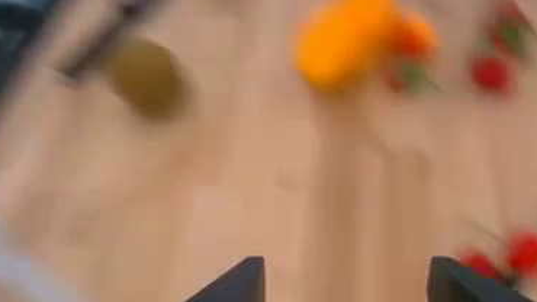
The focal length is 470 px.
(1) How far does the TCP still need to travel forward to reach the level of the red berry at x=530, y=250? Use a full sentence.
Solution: Along where the gripper points, the separation between its tips and the red berry at x=530, y=250 is 14.2 centimetres.
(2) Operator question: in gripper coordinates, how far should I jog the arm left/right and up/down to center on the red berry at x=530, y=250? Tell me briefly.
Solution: You'd move 11.2 centimetres to the right and 6.3 centimetres down.
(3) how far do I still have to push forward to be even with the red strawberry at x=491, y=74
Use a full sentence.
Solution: The red strawberry at x=491, y=74 lies ahead of the gripper tips, along the gripper axis, by 26.1 centimetres.
